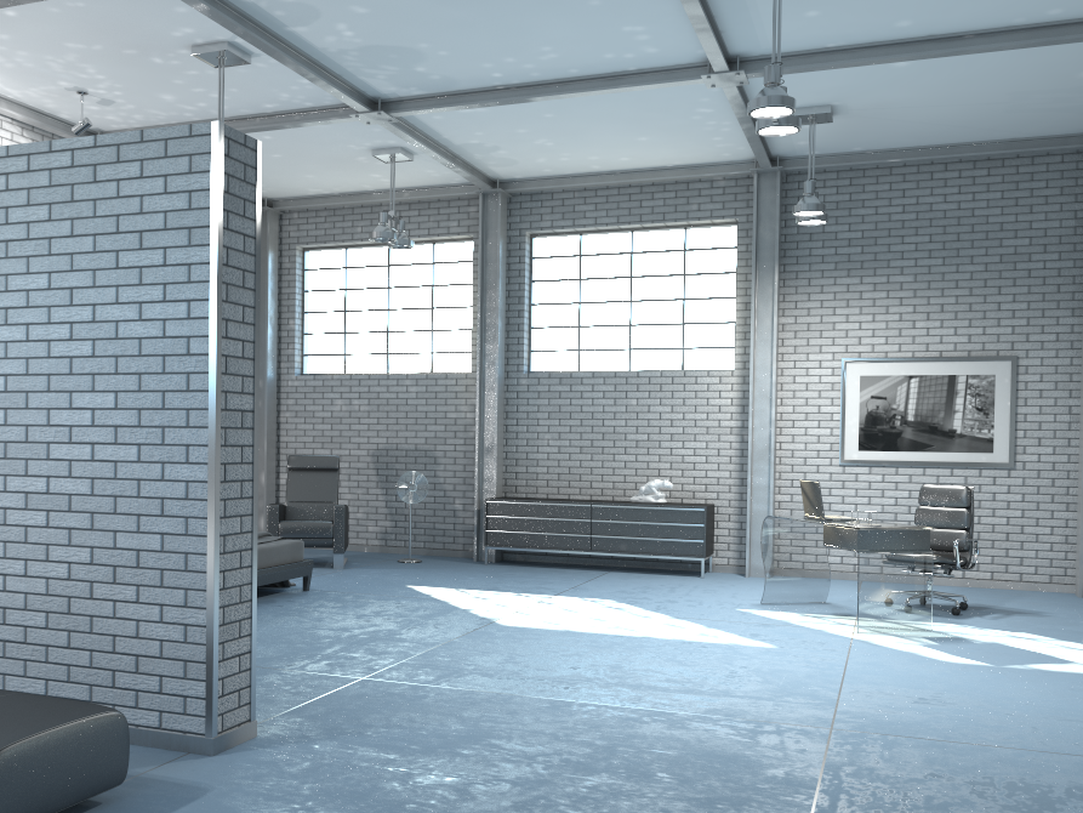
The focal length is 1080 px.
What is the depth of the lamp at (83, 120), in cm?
861.4
